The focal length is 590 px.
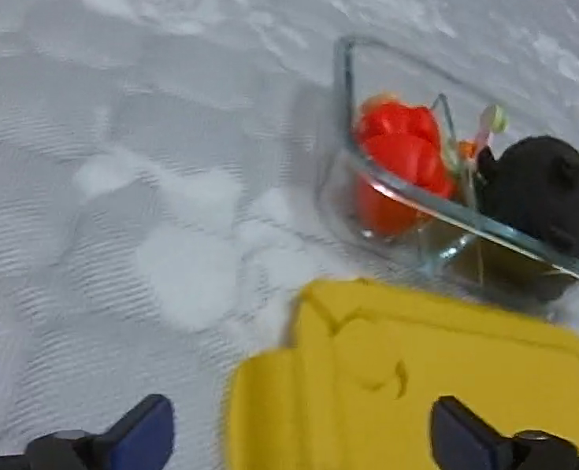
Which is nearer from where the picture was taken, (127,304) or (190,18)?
(127,304)

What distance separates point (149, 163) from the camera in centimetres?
26.6

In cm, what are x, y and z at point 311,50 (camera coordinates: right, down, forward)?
(1.5, -13.0, 40.4)

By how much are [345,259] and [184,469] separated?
134 mm

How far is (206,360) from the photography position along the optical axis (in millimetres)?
214

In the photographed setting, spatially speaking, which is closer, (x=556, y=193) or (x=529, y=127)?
(x=556, y=193)

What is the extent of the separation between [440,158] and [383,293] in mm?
90

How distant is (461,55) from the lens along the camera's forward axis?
0.539m

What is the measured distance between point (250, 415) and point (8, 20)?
0.826 ft

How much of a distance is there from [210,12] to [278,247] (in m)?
0.199

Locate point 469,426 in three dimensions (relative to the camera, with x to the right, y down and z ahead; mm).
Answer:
(38, 40, 115)

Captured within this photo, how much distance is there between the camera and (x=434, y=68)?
0.358 metres

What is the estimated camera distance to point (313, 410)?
201 mm

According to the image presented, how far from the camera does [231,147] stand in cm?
29.8

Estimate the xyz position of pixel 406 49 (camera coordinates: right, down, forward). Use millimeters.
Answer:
(101, -162, 489)

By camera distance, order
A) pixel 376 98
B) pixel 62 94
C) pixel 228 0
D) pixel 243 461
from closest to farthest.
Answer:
pixel 243 461, pixel 62 94, pixel 376 98, pixel 228 0

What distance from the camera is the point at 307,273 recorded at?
0.263 metres

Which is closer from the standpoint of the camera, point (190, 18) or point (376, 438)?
point (376, 438)

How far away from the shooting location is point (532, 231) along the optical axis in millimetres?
288

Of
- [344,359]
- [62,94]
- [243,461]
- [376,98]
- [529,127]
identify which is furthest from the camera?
[529,127]

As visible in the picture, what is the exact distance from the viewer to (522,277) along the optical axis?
304 mm

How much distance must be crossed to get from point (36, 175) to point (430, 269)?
0.653 ft

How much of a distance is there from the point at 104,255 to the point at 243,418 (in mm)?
83
